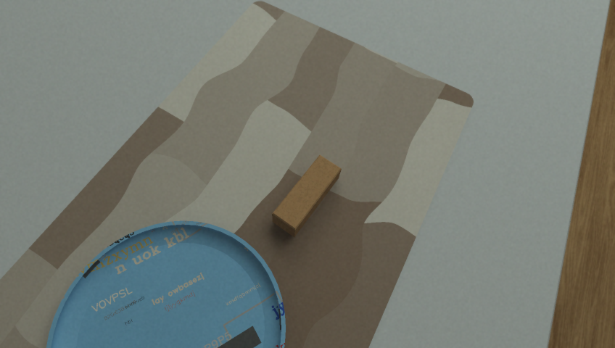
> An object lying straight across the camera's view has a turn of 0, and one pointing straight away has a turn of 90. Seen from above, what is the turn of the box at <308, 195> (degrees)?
55°.
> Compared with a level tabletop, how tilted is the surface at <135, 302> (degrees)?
0°.
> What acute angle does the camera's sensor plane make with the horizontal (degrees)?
26°.
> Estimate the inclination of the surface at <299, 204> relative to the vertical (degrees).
90°.
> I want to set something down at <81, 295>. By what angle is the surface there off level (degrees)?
26°.
